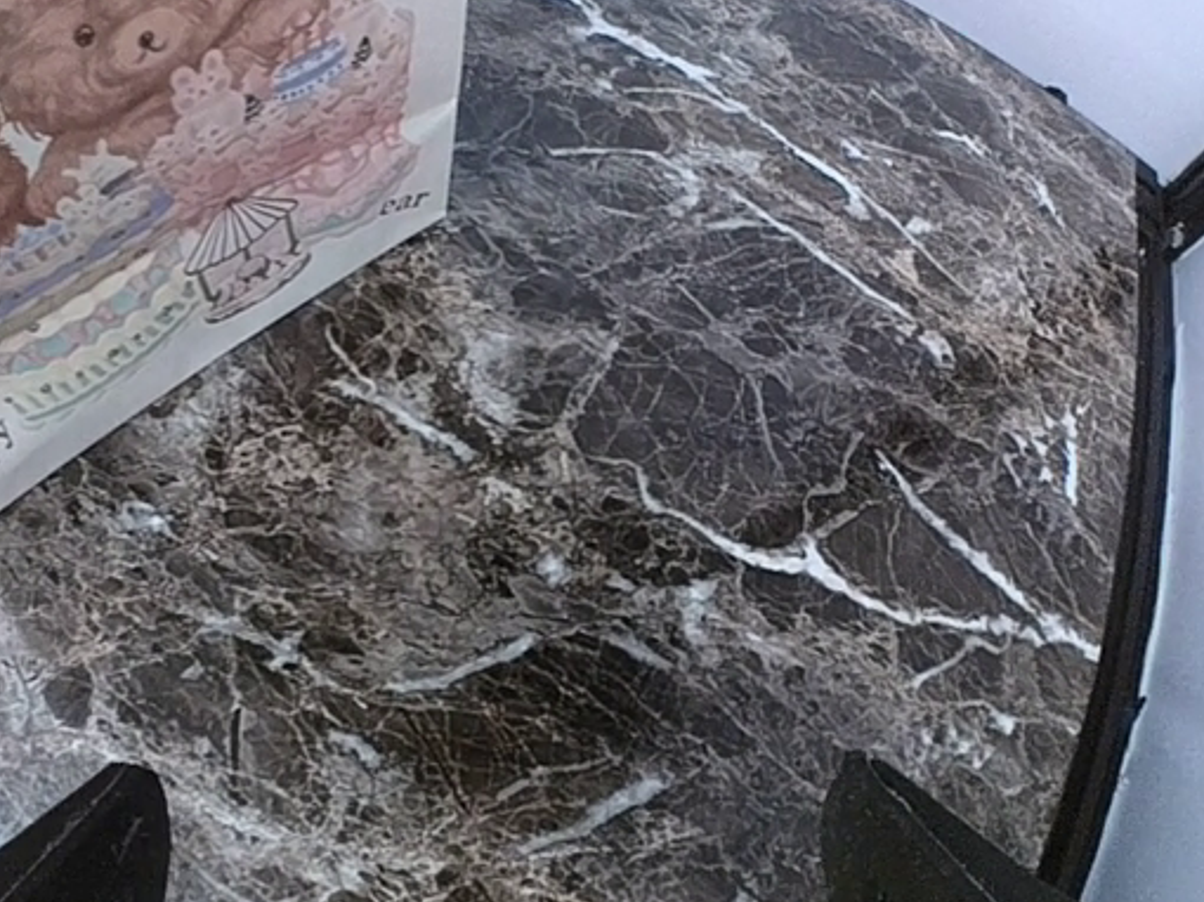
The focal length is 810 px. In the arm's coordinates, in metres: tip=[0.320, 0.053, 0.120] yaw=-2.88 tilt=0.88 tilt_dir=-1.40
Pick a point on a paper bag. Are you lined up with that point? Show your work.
Paper bag: at (102, 100)
Going straight down, the gripper lands at: (446, 789)
Gap right in the picture ≈ -0.072 m
Gap up in the picture ≈ 0.111 m
Picture right, in the arm's axes = (cos(yaw), sin(yaw)) = (cos(-2.88), sin(-2.88)) = (-0.966, -0.259)
Picture up, in the arm's axes = (-sin(yaw), cos(yaw)) = (0.259, -0.966)
Move = gap right · picture right + gap up · picture up = -0.072 · (-0.966, -0.259) + 0.111 · (0.259, -0.966) = (0.098, -0.089) m
Goal = tip + move = (0.320, 0.053) + (0.098, -0.089) = (0.418, -0.036) m
Length of the move = √(0.098² + (-0.089)²) = 0.132 m
Lined up (within 0.02 m)? 0.132 ≥ 0.02, so no
